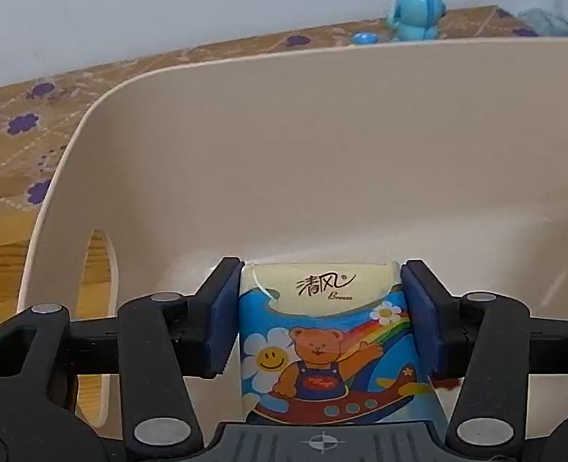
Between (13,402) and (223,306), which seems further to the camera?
(223,306)

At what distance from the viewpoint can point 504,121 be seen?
0.870 ft

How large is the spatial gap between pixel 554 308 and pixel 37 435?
0.882 ft

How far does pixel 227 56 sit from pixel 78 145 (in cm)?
33.4

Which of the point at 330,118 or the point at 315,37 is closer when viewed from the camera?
the point at 330,118

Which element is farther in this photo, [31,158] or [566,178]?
[31,158]

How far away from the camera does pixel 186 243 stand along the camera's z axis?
0.932ft

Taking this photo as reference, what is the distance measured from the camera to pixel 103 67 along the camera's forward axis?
48.4 cm

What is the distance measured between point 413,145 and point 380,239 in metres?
0.06

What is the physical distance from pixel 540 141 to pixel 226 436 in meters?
0.27

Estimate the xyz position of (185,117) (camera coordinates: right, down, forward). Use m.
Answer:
(-0.045, -0.050, 0.239)

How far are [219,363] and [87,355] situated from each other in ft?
0.09

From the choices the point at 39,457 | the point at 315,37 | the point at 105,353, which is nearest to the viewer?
the point at 39,457

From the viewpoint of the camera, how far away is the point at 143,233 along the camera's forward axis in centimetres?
25.4

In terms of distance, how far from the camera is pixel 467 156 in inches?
10.91

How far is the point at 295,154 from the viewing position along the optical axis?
0.26 metres

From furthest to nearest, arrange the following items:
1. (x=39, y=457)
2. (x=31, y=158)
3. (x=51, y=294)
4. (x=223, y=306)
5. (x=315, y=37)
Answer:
1. (x=315, y=37)
2. (x=31, y=158)
3. (x=51, y=294)
4. (x=223, y=306)
5. (x=39, y=457)

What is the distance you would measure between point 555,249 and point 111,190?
243 mm

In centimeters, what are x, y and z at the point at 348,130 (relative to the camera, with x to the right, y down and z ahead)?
(3.1, -4.8, 25.9)

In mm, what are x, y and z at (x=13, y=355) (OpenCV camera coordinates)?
(-49, 24, 90)

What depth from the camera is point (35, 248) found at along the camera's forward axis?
15.1cm

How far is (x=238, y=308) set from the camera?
0.14 metres

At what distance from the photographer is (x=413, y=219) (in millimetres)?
301
